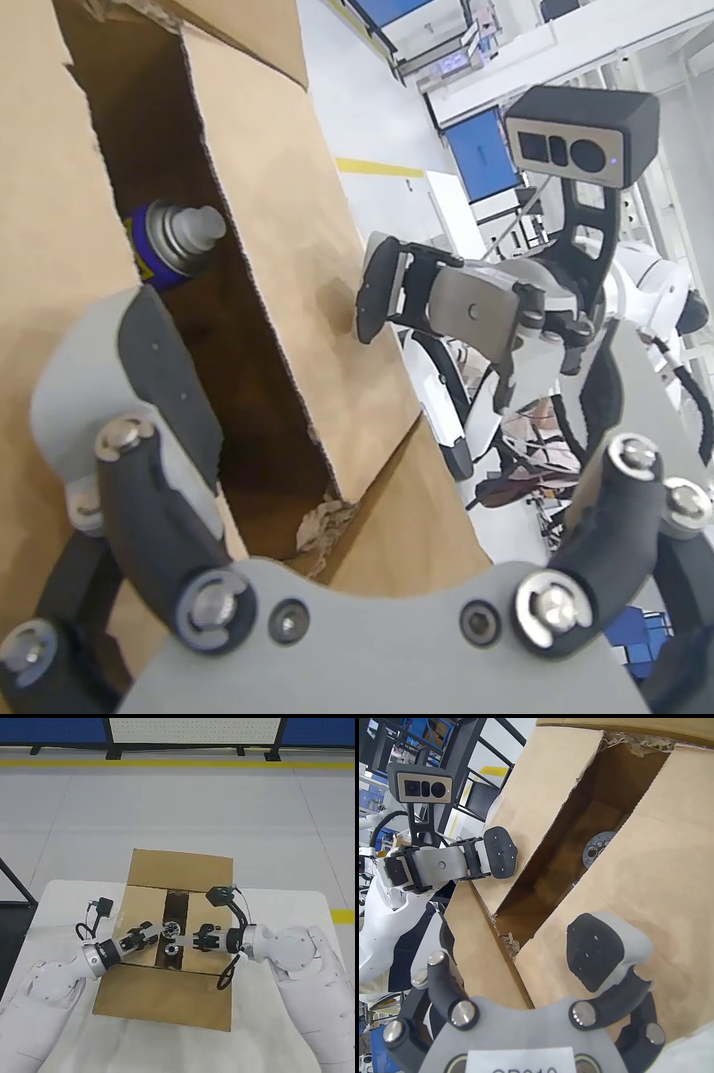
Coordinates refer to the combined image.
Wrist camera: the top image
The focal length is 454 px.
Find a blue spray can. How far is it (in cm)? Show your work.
Pixel: (169, 243)
Edges: (166, 202), (192, 276)
Apparent size = sqrt((192 - 166)^2 + (276 - 202)^2) = 78 px
Real size ≈ 3.8 cm
Distance from the camera = focal length * real size / apparent size = 454 * 3.8 / 78 = 22.1 cm
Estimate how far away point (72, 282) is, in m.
0.114
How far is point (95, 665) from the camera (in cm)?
6.8
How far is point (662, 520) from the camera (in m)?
0.072
